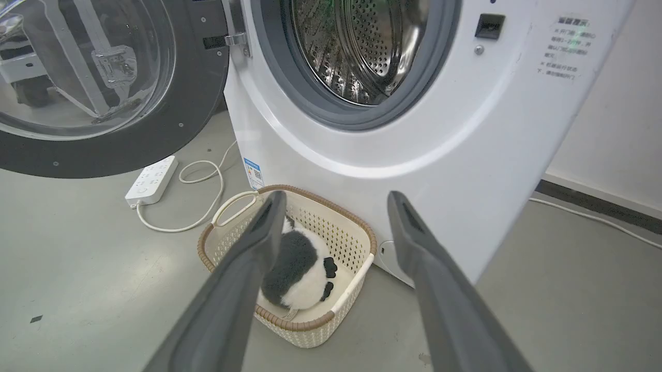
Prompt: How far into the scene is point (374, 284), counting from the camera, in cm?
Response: 54.2 cm

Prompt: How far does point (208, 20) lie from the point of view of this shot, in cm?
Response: 41.8 cm

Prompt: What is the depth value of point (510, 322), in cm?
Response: 47.2 cm

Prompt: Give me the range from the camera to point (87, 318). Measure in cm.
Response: 49.8 cm

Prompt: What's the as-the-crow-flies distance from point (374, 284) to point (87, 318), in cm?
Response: 60.0 cm

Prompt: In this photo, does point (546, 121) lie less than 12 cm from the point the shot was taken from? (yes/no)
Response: No

